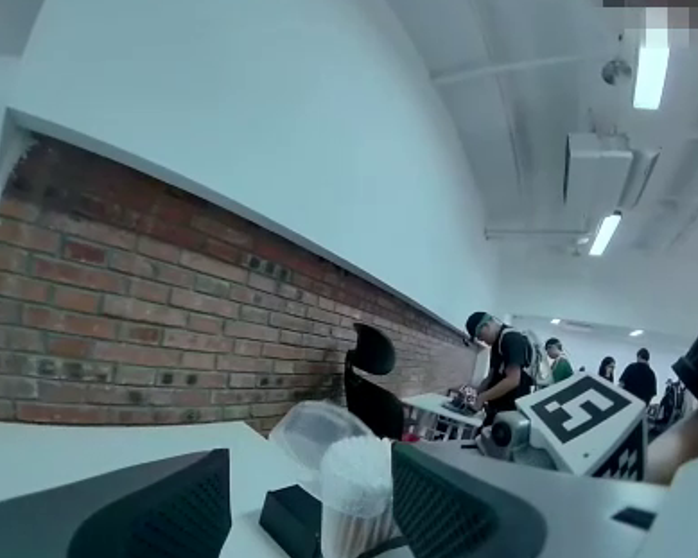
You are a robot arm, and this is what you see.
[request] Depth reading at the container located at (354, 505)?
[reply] 0.112 meters
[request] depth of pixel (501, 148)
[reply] 2.452 meters
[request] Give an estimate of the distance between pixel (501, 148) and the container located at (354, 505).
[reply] 3.106 meters
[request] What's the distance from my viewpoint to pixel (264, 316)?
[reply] 0.919 meters
